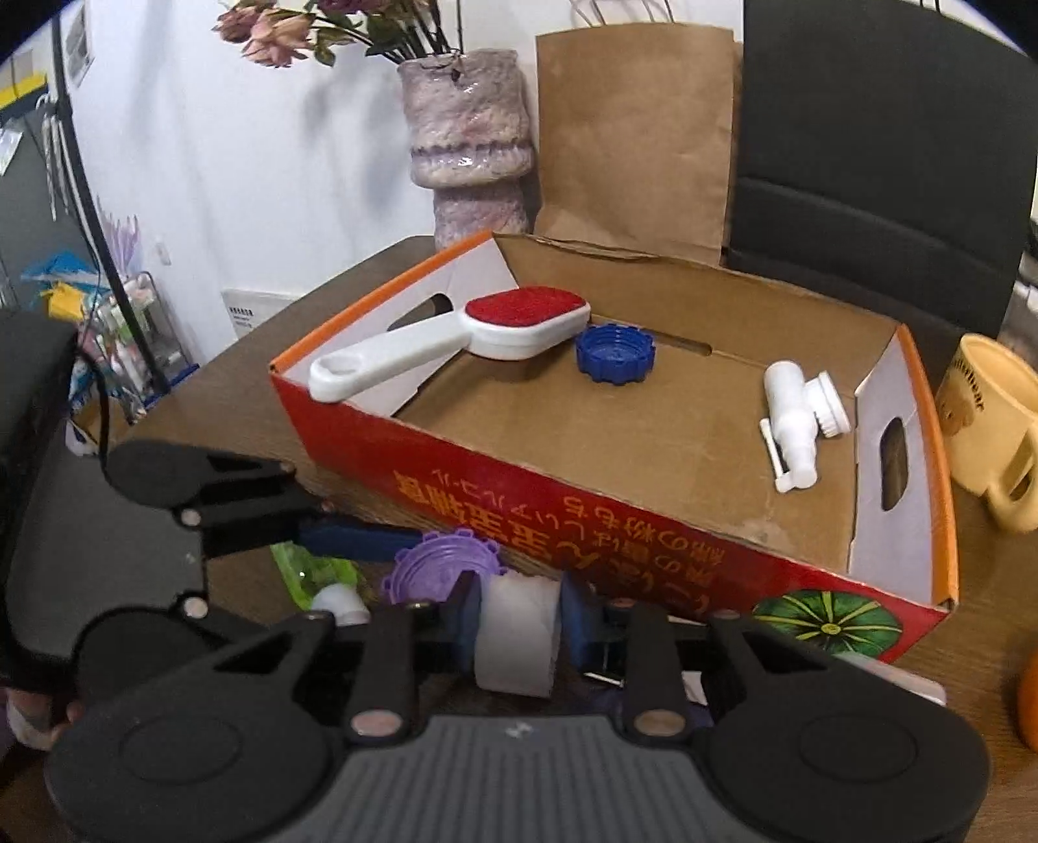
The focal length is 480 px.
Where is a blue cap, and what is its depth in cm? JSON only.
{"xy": [615, 353], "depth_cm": 31.1}
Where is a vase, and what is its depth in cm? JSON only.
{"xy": [468, 135], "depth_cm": 38.6}
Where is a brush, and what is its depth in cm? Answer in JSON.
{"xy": [453, 338], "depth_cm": 26.6}
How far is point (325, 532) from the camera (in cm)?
18.2
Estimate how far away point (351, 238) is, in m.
0.72
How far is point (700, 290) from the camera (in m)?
0.31
